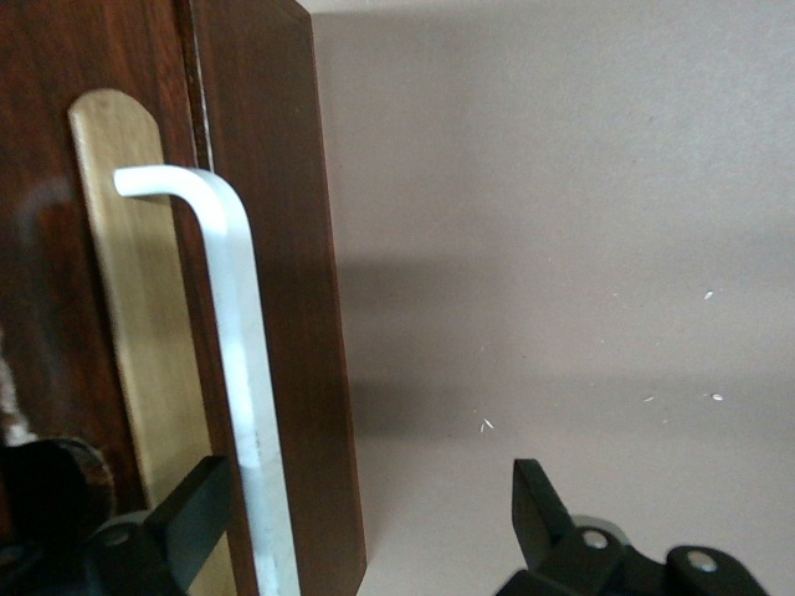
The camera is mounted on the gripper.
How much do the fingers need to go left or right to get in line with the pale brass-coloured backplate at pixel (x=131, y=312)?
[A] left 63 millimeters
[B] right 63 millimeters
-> A
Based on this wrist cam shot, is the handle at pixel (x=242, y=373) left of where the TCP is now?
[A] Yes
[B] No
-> A
